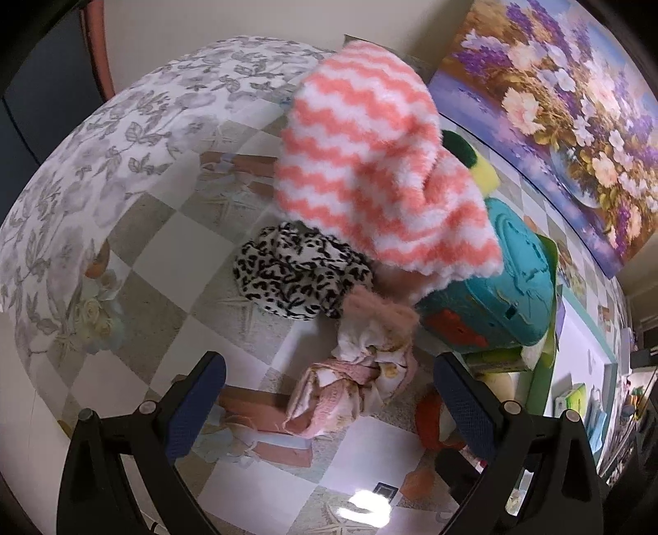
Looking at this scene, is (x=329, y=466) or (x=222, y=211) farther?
(x=222, y=211)

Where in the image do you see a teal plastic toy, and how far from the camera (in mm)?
[522,288], 107 mm

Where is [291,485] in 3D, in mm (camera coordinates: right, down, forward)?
(-24, 136, 128)

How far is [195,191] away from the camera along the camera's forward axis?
187 millimetres

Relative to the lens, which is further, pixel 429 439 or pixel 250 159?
pixel 250 159

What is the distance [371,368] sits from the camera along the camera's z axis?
0.448 ft

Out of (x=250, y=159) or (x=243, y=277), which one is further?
(x=250, y=159)

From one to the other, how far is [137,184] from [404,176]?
240 millimetres

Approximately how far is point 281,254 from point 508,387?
8.40 inches

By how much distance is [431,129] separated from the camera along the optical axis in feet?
0.321

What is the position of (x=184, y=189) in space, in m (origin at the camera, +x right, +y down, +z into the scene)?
(-0.126, -0.082, 0.186)

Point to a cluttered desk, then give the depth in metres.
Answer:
(165,255), 0.164 metres

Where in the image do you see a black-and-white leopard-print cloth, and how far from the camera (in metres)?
[296, 272], 0.150 metres

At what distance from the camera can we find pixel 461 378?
8.3 centimetres

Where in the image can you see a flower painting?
(576, 107)

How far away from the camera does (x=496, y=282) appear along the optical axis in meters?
0.106

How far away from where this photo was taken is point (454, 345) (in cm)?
17.2

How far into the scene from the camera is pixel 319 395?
13.2cm

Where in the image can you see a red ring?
(428, 424)

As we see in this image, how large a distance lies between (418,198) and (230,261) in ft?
0.439

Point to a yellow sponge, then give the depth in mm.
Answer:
(485, 173), 111 mm

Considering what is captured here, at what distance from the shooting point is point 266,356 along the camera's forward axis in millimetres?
156

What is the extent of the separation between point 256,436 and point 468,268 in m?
0.156
